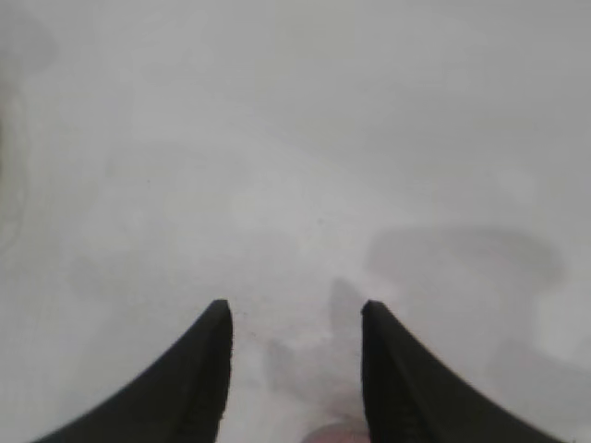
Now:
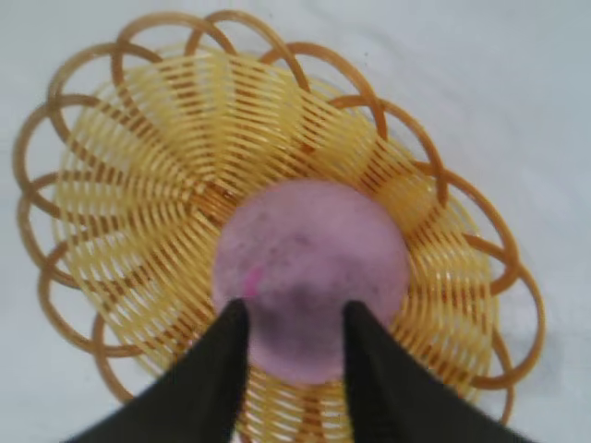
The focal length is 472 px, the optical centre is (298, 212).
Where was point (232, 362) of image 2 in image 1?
on the gripper
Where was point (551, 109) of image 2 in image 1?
[303, 187]
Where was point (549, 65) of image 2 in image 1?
[295, 160]
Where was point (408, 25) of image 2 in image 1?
[208, 160]
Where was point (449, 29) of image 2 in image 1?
[232, 155]
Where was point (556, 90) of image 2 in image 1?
[302, 175]
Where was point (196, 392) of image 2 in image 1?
on the gripper
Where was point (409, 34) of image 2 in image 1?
[209, 165]
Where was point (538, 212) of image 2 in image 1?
[309, 257]
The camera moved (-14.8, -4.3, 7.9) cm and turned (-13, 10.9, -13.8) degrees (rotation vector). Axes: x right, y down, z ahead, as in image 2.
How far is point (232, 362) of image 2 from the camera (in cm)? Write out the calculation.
Match in image 1: it moves with the camera, so can't triangulate
Depth ~ 9.4 cm
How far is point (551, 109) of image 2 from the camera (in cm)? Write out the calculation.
Match in image 1: (303, 187)
Lens distortion: small
Corrected for the turn = (303, 187) rotated by (13, -10.9, 13.8) degrees = (231, 67)
Parallax in x = 231 - 551 = -320 px
Pixels from centre = 231 - 298 = -67 px
Depth = (focal length * move right - pixels from centre * move ahead) / parallax = (472 * (-14.8) - (-67) * 7.9) / (-320) = (-6985.6 - (-529.3)) / (-320) = -6456.3 / (-320) = 20.2 cm
